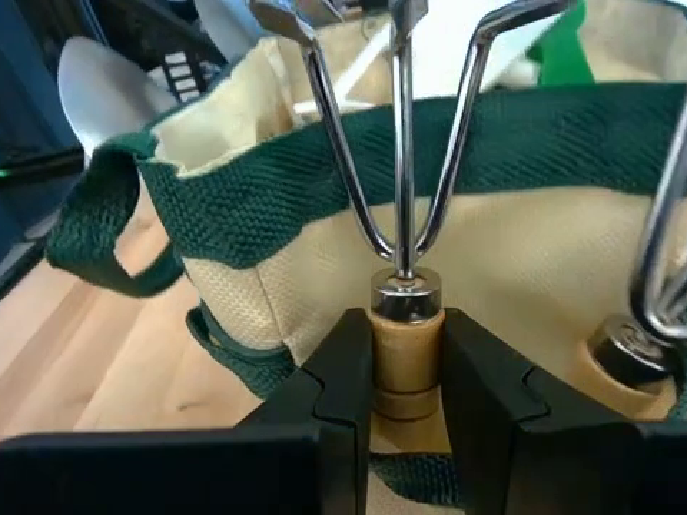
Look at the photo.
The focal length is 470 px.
Roughly how far is the surface at (636,146) from the surface at (35,160) in the actual scene?
Answer:
76 cm
Please report how much more distance separates the camera from the surface at (35,160) than from the surface at (603,365).
Answer:
57 cm
does the surface at (534,56) sit closer to the lens than the surface at (636,146) does
Reply YES or NO.
Answer:
NO
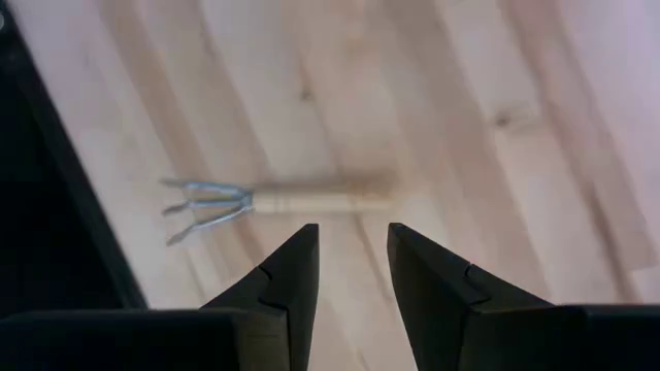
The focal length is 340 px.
Roughly how far is the surface at (548,40) from the surface at (68,126) in the actual scene?
Answer:
33 cm
does the surface at (34,187) sit closer to the lens than the surface at (383,345) does
Reply YES or NO.
Answer:
NO
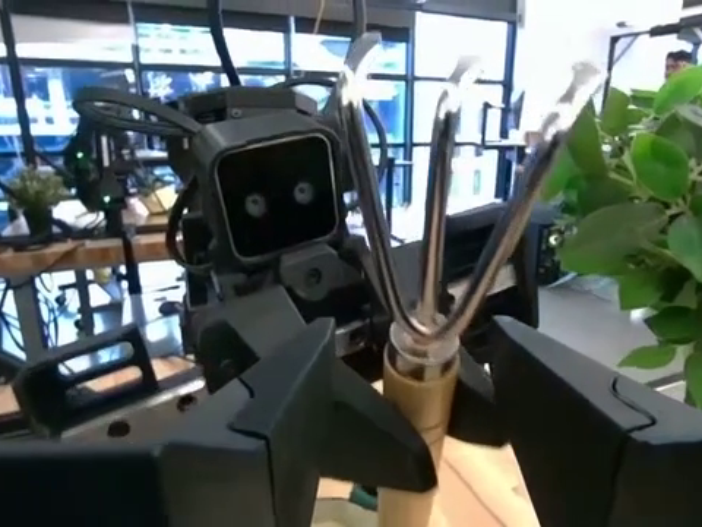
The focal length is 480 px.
Roughly how far is the surface at (19,283) from the surface at (202,157) in the actual scene?
Answer:
161 cm
does the surface at (19,283) sit closer to the lens than the surface at (360,415) does
Reply YES or NO.
Answer:
NO
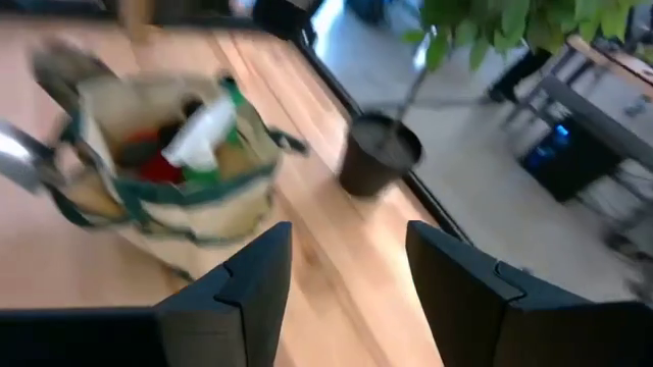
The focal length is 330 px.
Roughly how far is the surface at (343,61) from the surface at (223,135) in the actual scene?
Answer:
267 cm
does the surface at (458,163) sit closer to the lens than the surface at (117,150) does
Reply YES or NO.
Answer:
NO
